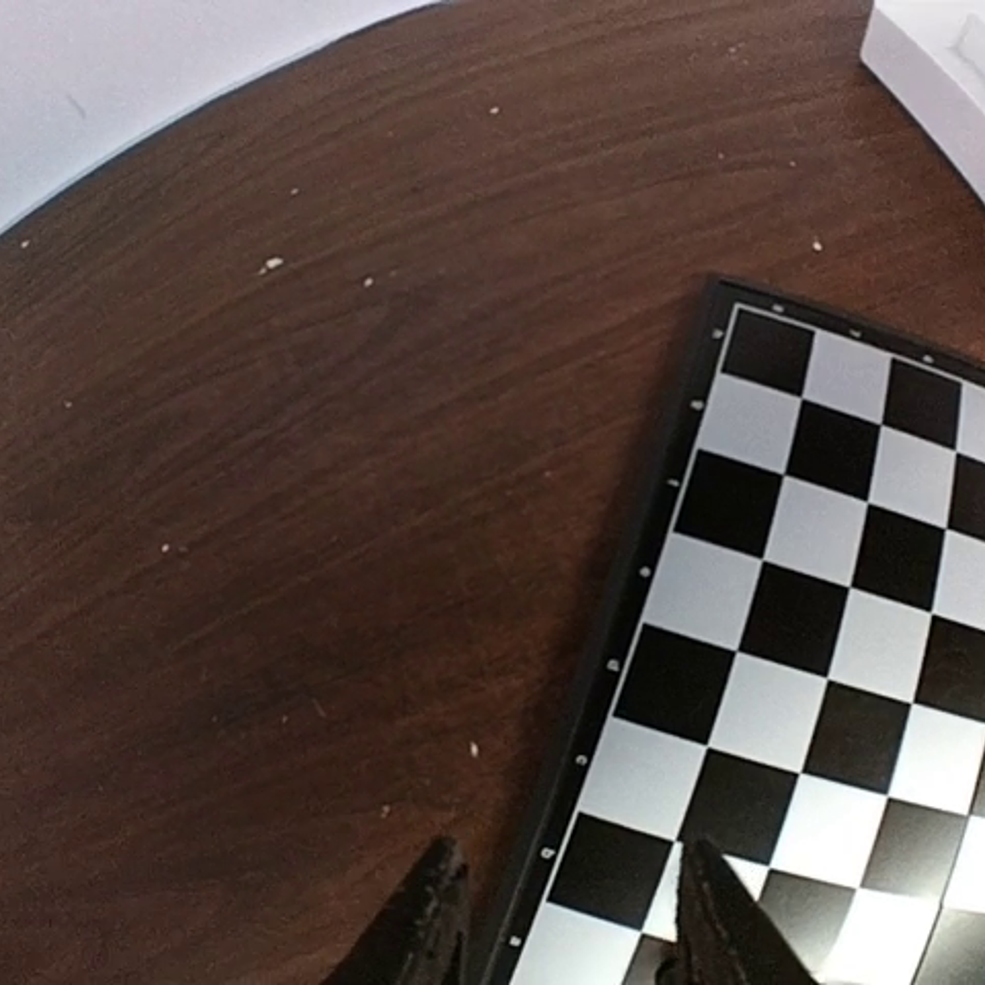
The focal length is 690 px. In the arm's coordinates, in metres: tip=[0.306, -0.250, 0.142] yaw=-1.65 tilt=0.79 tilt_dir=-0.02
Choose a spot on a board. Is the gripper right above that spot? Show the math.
Board: at (873, 672)
Going straight down, the gripper lands at: (591, 814)
Error right in the picture ≈ 0.093 m
Error up in the picture ≈ 0.042 m
Picture right, in the arm's axes = (cos(yaw), sin(yaw)) = (cos(-1.65), sin(-1.65)) = (-0.079, -0.997)
Picture up, in the arm's axes = (-sin(yaw), cos(yaw)) = (0.997, -0.079)
Move = error right * picture right + error up * picture up = 0.093 * (-0.079, -0.997) + 0.042 * (0.997, -0.079) = (0.035, -0.096) m
New position = tip + move = (0.306, -0.250) + (0.035, -0.096) = (0.341, -0.346) m
Length of the move = sqrt(0.035^2 + (-0.096)^2) = 0.102 m
Lined up (within 0.02 m)? 0.102 >= 0.02, so no
